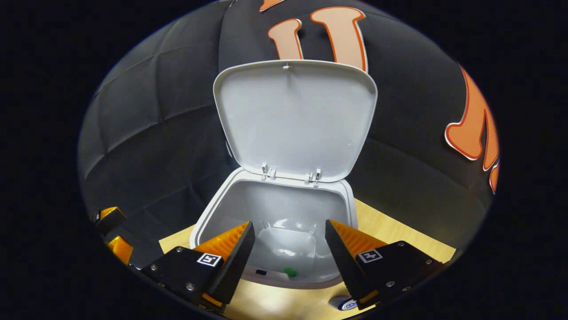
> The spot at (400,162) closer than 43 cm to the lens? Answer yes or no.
Yes
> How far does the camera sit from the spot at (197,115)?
About 58.7 cm.
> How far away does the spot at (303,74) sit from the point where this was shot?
It's 14.1 cm away.
